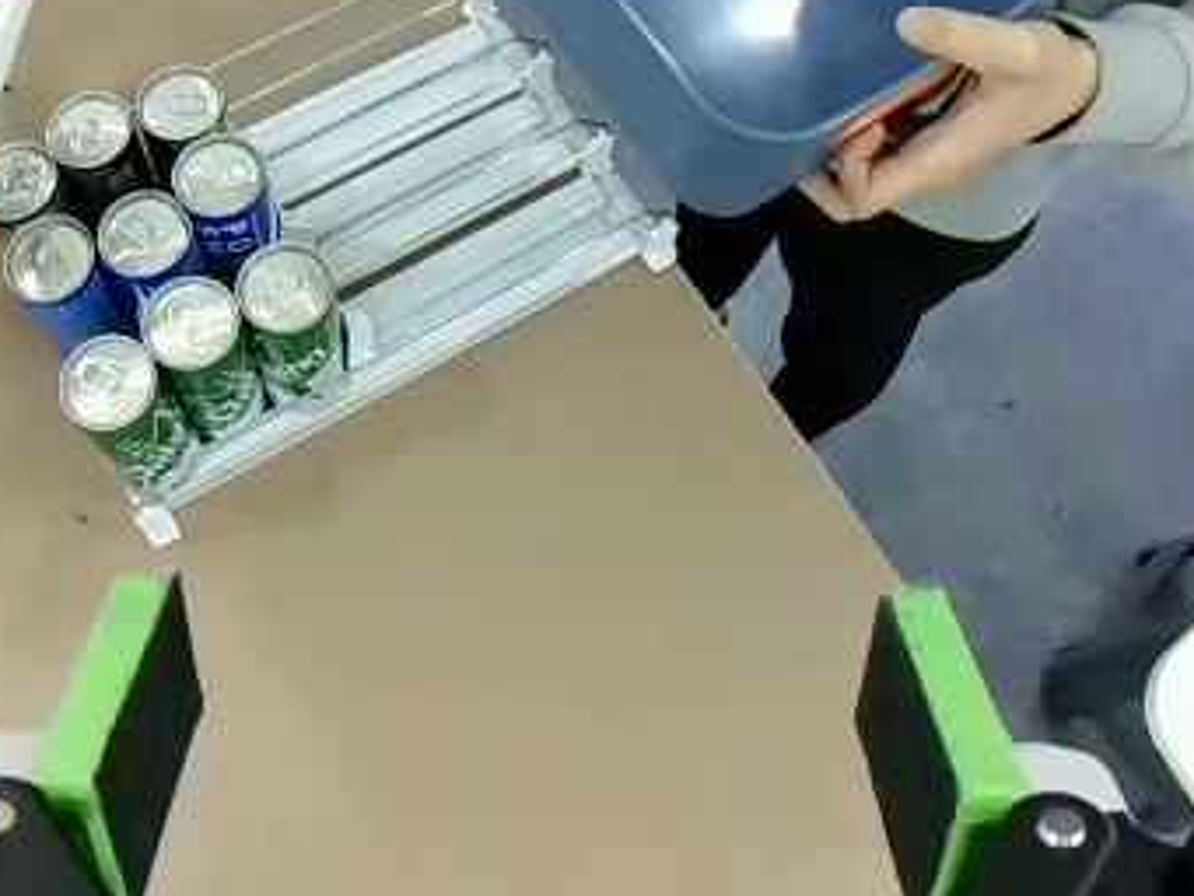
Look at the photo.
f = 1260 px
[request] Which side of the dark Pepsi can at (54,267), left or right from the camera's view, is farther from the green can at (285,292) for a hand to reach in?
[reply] Left
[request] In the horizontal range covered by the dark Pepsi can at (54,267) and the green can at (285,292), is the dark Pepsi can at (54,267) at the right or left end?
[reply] Left
